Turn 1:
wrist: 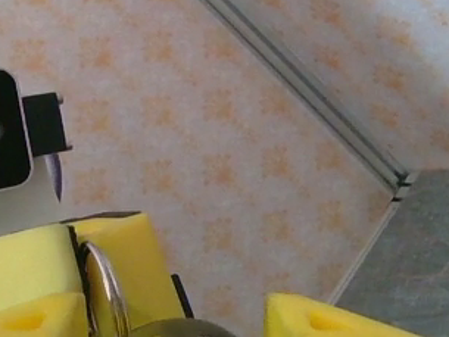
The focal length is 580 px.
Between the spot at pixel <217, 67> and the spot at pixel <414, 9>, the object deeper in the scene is the spot at pixel <217, 67>.
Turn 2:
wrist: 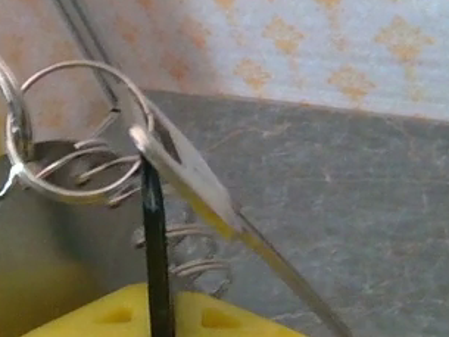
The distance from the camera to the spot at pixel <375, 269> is 20.6 inches.
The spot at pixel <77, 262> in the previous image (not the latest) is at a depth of 4.4 inches.
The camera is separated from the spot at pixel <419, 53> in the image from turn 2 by 23.0 inches.
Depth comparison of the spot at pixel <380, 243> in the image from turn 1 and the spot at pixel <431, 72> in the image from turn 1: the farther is the spot at pixel <380, 243> in the image from turn 1.
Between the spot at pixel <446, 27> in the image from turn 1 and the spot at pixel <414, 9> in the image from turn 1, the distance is 1.5 inches.
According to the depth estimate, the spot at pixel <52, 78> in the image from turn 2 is 34.2 inches from the camera.
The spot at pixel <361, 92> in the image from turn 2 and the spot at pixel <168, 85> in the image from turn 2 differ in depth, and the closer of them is the spot at pixel <361, 92> in the image from turn 2.
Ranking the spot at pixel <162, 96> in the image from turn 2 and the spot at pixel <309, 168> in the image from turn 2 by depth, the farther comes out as the spot at pixel <162, 96> in the image from turn 2.
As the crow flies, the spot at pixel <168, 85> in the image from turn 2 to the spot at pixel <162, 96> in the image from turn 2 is 1.1 inches.
